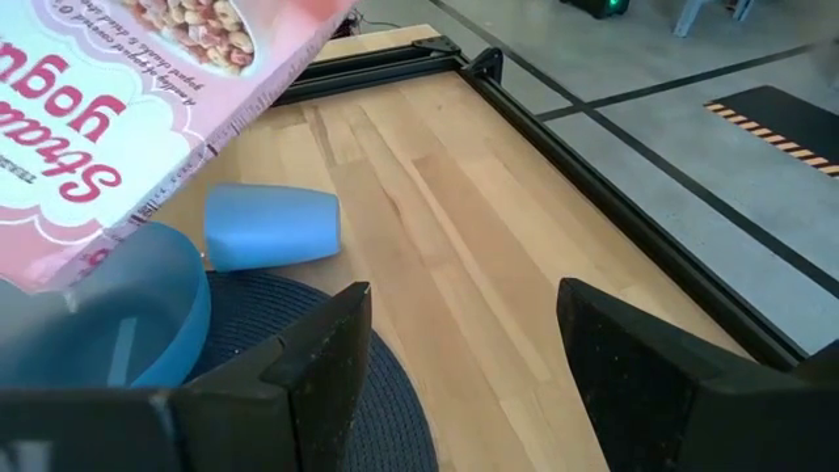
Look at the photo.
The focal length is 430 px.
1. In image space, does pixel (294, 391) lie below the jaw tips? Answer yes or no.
Yes
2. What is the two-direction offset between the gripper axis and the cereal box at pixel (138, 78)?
Left 16.7 cm / up 5.5 cm
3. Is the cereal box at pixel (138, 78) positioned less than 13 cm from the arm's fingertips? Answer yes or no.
No
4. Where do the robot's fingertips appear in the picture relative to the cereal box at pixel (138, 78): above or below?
Below
